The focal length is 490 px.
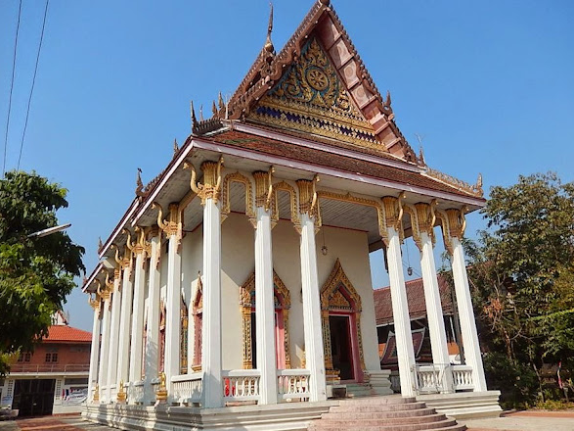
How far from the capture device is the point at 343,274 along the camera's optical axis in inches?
451

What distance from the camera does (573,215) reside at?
45.4ft

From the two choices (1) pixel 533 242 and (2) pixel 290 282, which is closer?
(2) pixel 290 282

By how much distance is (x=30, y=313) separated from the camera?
18.3 feet

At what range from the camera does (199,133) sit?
25.8 ft

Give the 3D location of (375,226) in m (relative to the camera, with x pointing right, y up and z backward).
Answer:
(2.20, -0.28, -12.27)

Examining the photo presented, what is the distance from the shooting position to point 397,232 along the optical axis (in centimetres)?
1005

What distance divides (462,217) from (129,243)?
7830mm

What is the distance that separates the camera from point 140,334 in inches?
424

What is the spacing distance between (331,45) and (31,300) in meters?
9.22

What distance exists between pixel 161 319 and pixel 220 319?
4.83m

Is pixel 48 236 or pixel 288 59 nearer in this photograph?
pixel 48 236

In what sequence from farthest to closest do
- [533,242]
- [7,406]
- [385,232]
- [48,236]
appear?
1. [7,406]
2. [533,242]
3. [385,232]
4. [48,236]

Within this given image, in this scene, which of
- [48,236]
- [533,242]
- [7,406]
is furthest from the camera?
[7,406]

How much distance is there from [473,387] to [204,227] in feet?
20.7

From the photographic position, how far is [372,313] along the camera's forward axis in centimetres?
1166

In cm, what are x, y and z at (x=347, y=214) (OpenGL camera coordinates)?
(139, 3, -1124)

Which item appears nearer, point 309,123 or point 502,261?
point 309,123

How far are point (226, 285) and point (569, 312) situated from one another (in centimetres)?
843

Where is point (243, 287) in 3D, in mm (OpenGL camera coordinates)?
(-892, -1489, -10113)

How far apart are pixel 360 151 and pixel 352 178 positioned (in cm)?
246

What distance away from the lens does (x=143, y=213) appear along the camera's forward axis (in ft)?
33.6

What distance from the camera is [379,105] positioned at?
1180cm
